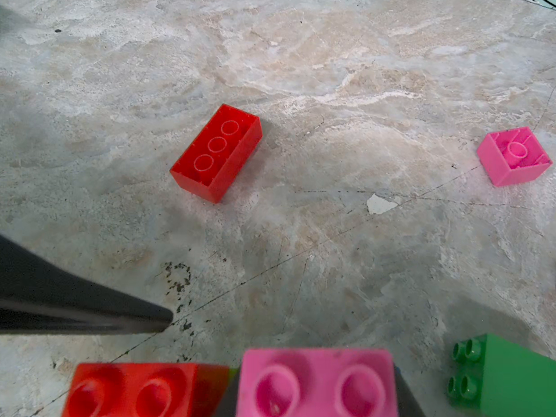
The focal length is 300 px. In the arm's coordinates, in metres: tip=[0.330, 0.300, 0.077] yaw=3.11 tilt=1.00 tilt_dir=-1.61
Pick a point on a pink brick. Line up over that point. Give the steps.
Pink brick: pixel (316, 404)
Going straight down, the gripper lands at: (312, 366)
Gap right in the image ≈ -0.001 m
Gap up in the image ≈ -0.007 m
Image right, in the arm's axes = (cos(yaw), sin(yaw)) = (cos(3.11), sin(3.11)) = (-1.000, 0.032)
Image up, in the arm's axes = (-sin(yaw), cos(yaw)) = (-0.032, -1.000)
Move = gap right × image right + gap up × image up = -0.001 × (-1.000, 0.032) + (-0.007) × (-0.032, -1.000) = (0.001, 0.007) m
Goal = tip + move = (0.330, 0.300) + (0.001, 0.007) = (0.331, 0.307) m
Distance to move = √(0.001² + 0.007²) = 0.007 m
Lined up to begin with (within 0.02 m)? 0.007 < 0.02, so yes
